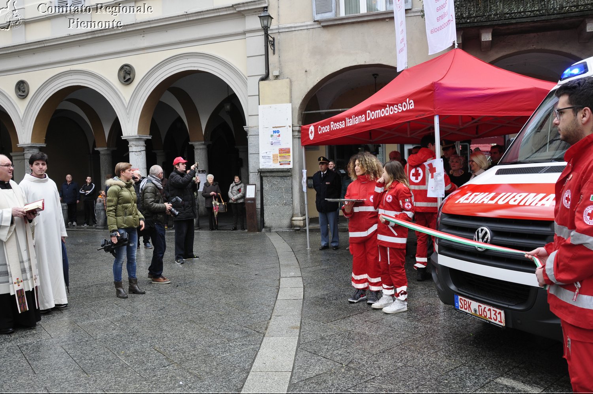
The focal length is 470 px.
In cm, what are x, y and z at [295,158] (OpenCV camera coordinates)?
(-1, -105, 1302)

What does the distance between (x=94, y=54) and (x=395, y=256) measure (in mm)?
13624

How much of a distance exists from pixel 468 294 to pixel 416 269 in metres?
3.23

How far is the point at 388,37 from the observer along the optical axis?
39.6 ft

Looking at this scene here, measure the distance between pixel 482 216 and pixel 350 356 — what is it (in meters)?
1.56

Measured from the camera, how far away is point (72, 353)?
14.1 ft

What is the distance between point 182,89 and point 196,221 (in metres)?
5.12

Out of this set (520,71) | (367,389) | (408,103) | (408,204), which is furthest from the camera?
(520,71)

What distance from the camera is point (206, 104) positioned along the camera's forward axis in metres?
17.2

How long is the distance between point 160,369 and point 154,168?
4.15m

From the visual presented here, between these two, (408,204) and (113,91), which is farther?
(113,91)

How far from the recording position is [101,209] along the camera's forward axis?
15864mm

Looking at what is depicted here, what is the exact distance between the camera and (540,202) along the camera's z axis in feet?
10.7

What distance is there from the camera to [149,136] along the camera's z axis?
1516cm

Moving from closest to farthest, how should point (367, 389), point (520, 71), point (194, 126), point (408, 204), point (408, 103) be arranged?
point (367, 389), point (408, 204), point (408, 103), point (520, 71), point (194, 126)

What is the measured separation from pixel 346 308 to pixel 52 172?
19551mm

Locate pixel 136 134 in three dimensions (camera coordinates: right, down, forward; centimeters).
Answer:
(-499, -196, 1484)

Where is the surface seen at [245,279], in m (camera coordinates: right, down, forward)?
(-0.77, 1.24, 7.12)

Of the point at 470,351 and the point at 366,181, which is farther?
the point at 366,181

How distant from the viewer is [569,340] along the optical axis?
6.99 ft

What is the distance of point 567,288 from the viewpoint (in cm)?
211

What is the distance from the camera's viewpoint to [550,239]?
3111mm

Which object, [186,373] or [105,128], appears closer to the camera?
[186,373]
